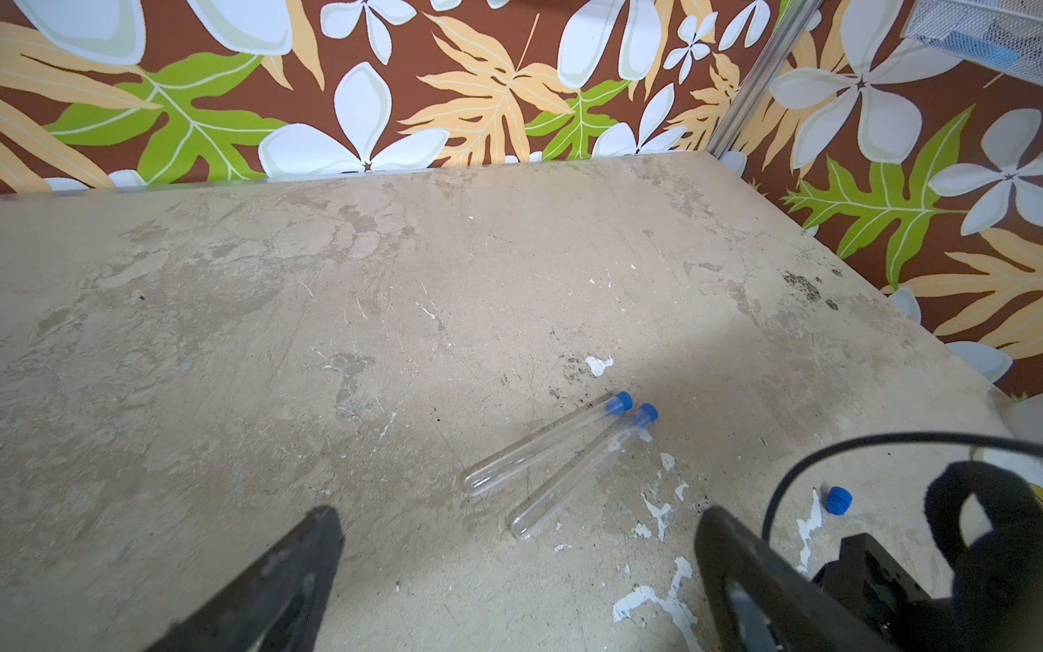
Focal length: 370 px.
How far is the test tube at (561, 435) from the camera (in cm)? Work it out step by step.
True size: about 15.5 cm
Endpoints: (465, 487), (631, 399)
Size in the image = sqrt((631 - 465)^2 + (487 - 399)^2) = 188 px
Depth = focal length * true size / size in the image = 370 * 15.5 / 188 = 30.5 cm
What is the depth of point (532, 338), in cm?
35.9
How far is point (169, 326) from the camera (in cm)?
28.3
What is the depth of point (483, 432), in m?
0.290
